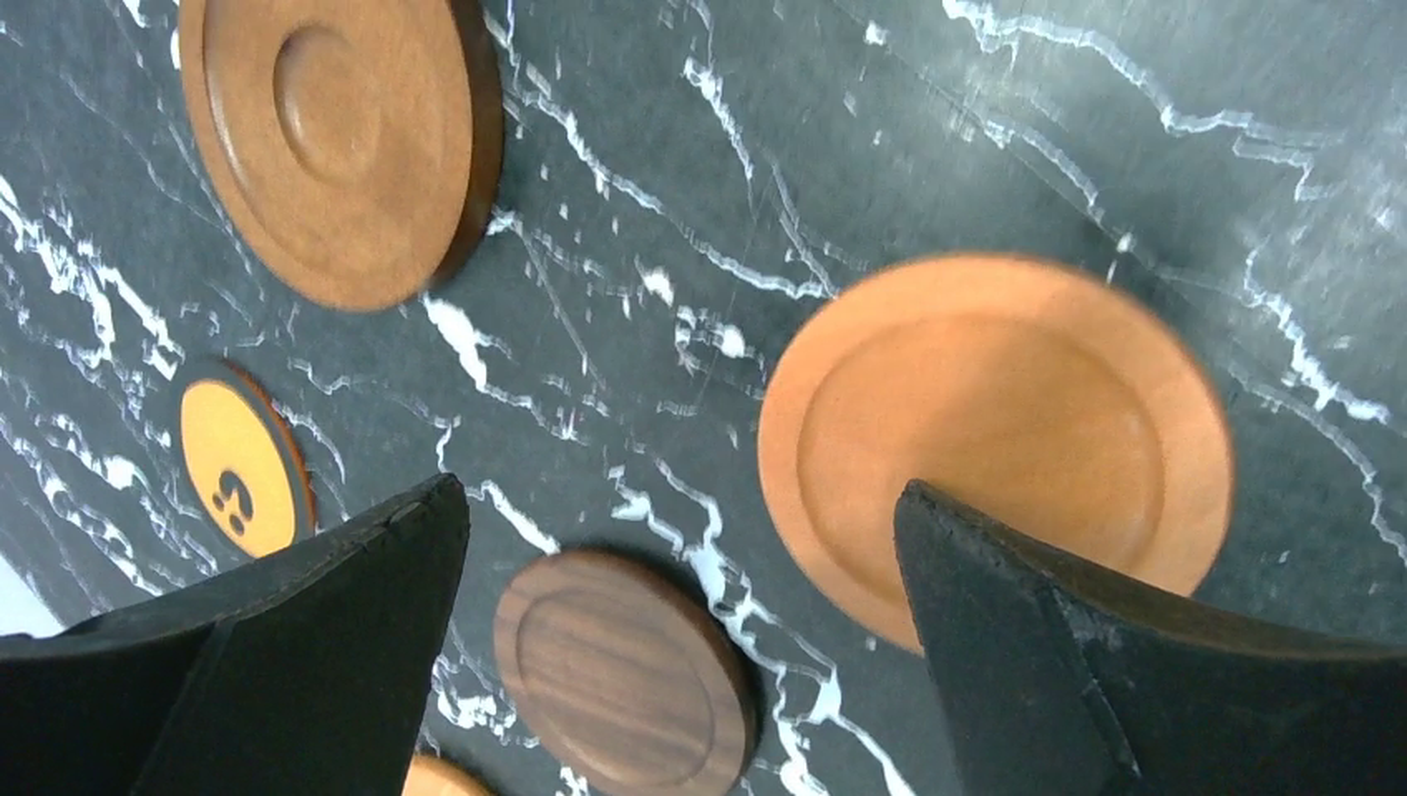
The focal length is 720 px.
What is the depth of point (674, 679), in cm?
20.2
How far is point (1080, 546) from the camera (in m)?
0.14
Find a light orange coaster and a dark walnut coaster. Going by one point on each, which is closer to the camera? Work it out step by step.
Light orange coaster: at (984, 377), depth ~ 13.8 cm
Dark walnut coaster: at (618, 655), depth ~ 20.9 cm
Compare the depths: 13.8 < 20.9
Closer to the camera: light orange coaster
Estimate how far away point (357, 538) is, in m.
0.10
